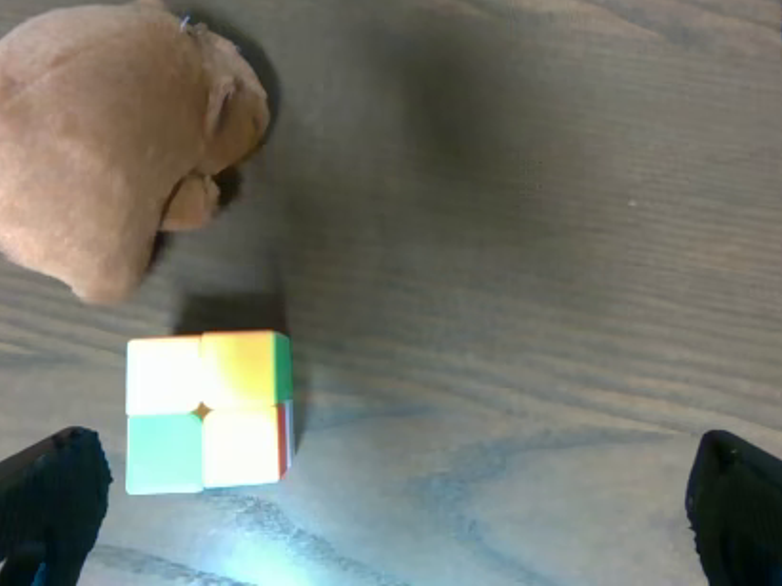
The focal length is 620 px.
> Explaining to a person looking back at the camera: is the small coloured puzzle cube near <208, 383> on their left or right relative to the brown plush toy near <82, 130>?
Left
> If a vertical crop line were drawn between the brown plush toy near <82, 130> and the small coloured puzzle cube near <208, 383>, which side, right or left, should you keep to retain the small coloured puzzle cube near <208, 383>?
Right
